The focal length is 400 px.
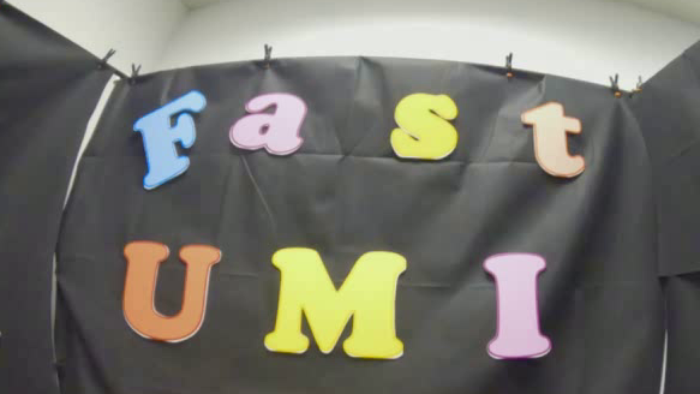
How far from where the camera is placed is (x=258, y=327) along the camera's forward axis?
37.27 inches

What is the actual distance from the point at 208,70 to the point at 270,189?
2.317 feet

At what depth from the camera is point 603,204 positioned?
3.088 ft

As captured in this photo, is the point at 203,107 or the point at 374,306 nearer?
the point at 374,306

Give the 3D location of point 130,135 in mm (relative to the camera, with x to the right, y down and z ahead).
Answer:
(-830, -304, 1266)

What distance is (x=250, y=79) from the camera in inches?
52.34

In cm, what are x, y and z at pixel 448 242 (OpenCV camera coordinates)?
(25.9, 13.2, 98.7)

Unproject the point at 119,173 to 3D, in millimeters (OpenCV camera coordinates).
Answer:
(-827, -139, 1200)

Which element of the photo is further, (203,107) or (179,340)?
(203,107)

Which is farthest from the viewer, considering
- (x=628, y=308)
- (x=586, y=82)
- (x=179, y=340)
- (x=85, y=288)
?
(x=586, y=82)

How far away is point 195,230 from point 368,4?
1932mm

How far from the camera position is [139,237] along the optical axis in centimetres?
108.7

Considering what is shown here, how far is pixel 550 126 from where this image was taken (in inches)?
43.17

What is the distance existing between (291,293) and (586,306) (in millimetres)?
791

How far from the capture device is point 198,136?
4.039 ft

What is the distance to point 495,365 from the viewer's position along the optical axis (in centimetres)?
81.4

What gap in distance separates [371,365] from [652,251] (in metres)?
0.867

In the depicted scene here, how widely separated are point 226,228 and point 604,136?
1.204 metres

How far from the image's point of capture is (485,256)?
0.954 m

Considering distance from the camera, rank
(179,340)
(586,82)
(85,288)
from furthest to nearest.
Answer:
(586,82) → (85,288) → (179,340)

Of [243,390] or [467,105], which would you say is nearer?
[243,390]

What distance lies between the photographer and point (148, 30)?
7.148ft

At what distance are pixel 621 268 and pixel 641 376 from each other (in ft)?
1.153
